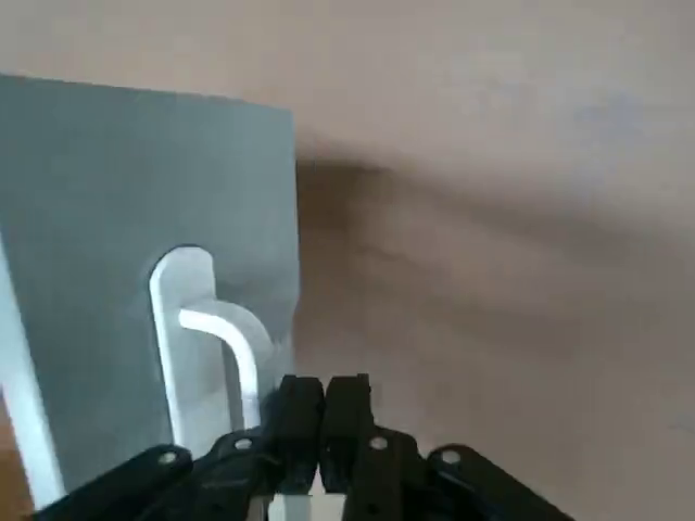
I want to know how far the point at (x=381, y=174) is from the camera.
A: 0.228 m
B: 0.140 m
C: 0.372 m
C

I need to know: is the point at (x=326, y=33) over 0.7 m from the camera?
A: Yes
B: No
B

Tell me which of the point at (x=397, y=361) and the point at (x=356, y=72) sits nearer to the lens.
A: the point at (x=397, y=361)
B: the point at (x=356, y=72)
B

Based on this photo, what's the distance between the point at (x=401, y=214) and the point at (x=342, y=252)?
A: 0.033 m
B: 0.070 m
C: 0.016 m
B

